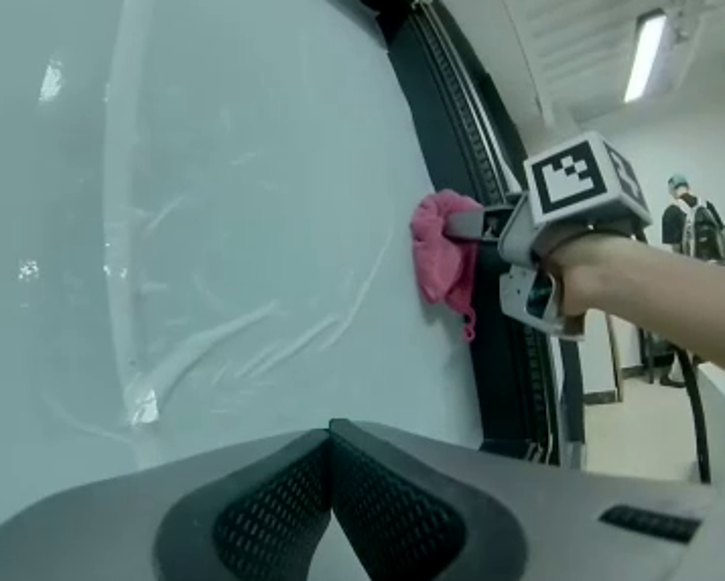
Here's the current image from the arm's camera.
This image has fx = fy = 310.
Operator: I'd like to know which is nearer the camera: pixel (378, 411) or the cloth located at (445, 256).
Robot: Pixel (378, 411).
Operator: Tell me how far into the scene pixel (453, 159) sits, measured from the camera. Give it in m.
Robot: 0.410 meters.
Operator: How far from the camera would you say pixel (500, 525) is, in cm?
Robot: 5.3 centimeters.
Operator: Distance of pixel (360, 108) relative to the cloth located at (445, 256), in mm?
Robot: 193 millimeters.
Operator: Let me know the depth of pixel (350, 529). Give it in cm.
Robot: 9.3 centimeters.
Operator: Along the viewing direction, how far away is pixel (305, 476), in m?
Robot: 0.087 meters.
